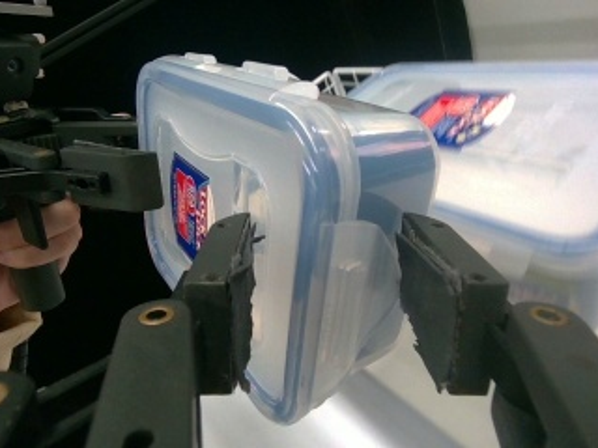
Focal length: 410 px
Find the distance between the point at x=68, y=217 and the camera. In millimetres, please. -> The depth is 224 mm.
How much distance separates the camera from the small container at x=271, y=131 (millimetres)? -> The small container at x=271, y=131 sits about 92 mm away.
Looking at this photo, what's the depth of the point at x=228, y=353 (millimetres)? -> Estimated at 72 mm.
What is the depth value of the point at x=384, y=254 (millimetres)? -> 101 mm.
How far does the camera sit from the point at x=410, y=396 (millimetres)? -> It's about 381 mm away.
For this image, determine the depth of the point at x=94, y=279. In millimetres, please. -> Maybe 1155 mm.
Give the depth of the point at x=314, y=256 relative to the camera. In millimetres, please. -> Approximately 88 mm.
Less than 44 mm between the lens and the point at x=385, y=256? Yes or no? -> No.
